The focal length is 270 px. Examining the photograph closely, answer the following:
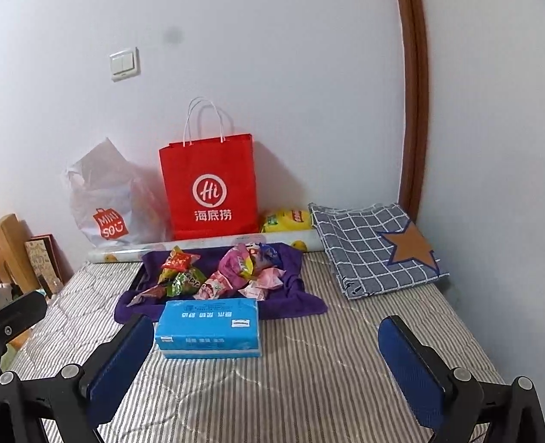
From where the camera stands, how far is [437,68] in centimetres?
51.2

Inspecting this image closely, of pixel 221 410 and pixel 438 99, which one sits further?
pixel 438 99

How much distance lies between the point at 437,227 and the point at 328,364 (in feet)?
1.69

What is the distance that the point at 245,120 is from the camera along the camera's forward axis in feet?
2.17

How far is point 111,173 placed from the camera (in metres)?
0.55

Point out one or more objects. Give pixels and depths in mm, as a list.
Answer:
- folded checked cloth (372, 244): 600 mm
- purple cloth (303, 302): 446 mm
- red paper bag (210, 187): 627 mm
- white MINISO plastic bag (111, 205): 575 mm
- blue tissue pack (210, 328): 348 mm

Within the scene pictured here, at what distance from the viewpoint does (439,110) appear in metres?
0.55

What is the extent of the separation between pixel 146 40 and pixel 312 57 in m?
0.45

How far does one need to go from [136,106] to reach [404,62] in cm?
76.6

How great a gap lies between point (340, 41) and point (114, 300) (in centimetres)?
84.6

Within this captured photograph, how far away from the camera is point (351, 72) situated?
24.25 inches

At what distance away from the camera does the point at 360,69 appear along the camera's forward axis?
611mm

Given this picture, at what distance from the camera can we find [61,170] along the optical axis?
66.0 cm

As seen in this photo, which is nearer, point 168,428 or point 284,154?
point 168,428

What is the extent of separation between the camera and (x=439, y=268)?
505 millimetres

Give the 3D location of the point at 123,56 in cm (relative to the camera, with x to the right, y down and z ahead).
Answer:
(-40.3, -46.3, 54.0)

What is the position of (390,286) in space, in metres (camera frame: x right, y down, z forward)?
(0.232, 0.124, 0.474)

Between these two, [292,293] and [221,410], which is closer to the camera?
[221,410]
